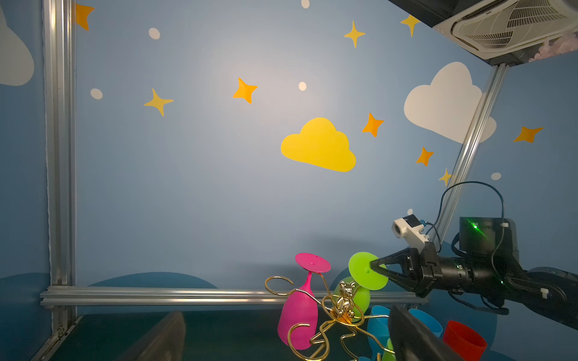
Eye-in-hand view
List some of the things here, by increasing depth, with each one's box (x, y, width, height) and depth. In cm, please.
gold metal cup rack: [265, 272, 130, 89], 29.8 cm
pink plastic goblet: [278, 253, 53, 97], 40.0 cm
red plastic cup: [443, 321, 44, 40], 57.9 cm

